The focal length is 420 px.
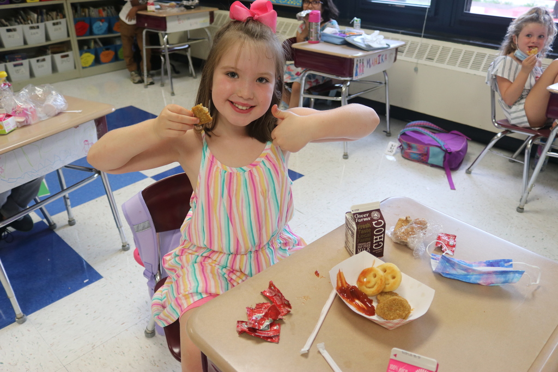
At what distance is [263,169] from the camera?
3.63 ft

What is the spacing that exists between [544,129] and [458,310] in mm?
2167

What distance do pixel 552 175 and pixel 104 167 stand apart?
298 centimetres

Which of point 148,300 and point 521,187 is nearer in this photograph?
point 148,300

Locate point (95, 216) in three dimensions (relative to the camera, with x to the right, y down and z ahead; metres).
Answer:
(-1.05, 0.17, 2.38)

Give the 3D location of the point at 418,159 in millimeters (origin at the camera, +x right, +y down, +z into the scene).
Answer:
(1021, -195, 3059)

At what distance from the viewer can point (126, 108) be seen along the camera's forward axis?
13.1 ft

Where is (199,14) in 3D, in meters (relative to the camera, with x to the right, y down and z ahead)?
(-0.87, -1.87, 4.57)

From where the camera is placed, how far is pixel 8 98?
5.35 ft

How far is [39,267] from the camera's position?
6.49ft

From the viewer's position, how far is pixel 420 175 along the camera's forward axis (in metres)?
2.89

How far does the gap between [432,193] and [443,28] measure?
63.0 inches

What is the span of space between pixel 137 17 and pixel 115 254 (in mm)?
3266

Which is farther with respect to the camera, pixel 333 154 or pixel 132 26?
pixel 132 26

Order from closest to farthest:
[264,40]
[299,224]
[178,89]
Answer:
[264,40], [299,224], [178,89]

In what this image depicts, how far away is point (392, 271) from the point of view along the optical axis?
0.84m

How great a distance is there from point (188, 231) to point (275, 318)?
0.47 metres

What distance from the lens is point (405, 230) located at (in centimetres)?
98

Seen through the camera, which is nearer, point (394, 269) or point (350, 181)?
point (394, 269)

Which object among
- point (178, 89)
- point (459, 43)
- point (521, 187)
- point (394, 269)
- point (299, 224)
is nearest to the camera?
point (394, 269)

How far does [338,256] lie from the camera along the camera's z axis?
939 mm

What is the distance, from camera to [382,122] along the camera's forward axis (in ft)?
12.5

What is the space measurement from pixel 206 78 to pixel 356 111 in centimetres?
40
